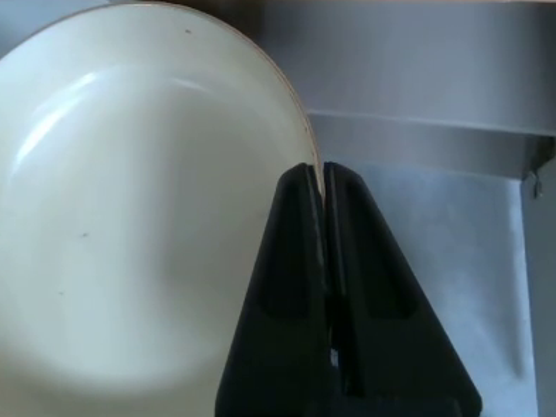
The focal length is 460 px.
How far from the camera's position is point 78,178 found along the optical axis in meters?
0.161

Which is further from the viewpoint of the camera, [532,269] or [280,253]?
[532,269]

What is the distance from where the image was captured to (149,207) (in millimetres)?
156

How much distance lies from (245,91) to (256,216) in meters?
0.039

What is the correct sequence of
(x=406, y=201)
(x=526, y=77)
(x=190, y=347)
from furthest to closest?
(x=406, y=201) > (x=526, y=77) > (x=190, y=347)

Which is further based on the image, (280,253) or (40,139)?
(40,139)

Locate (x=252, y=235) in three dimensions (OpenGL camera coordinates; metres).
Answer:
(-0.008, -0.008, -0.143)

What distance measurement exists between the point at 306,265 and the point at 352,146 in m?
0.799

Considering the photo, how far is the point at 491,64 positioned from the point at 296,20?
258mm

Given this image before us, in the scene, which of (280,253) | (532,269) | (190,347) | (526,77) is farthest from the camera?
(532,269)

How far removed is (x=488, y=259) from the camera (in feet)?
2.924

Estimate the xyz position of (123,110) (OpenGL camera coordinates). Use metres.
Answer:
(-0.053, 0.034, -0.158)

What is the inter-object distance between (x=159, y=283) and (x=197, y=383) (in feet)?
0.111

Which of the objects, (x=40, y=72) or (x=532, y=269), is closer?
(x=40, y=72)

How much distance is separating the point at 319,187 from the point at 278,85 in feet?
0.113

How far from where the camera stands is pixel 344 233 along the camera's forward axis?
0.304 feet

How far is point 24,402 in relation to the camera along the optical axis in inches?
5.55

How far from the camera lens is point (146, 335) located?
0.150 m

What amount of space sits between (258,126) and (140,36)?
0.160ft

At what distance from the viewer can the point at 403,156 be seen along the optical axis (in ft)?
2.746

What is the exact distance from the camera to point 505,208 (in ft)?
2.901

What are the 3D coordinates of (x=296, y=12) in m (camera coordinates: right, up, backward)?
(0.025, 0.267, -0.615)

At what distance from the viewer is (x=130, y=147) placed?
0.520 ft
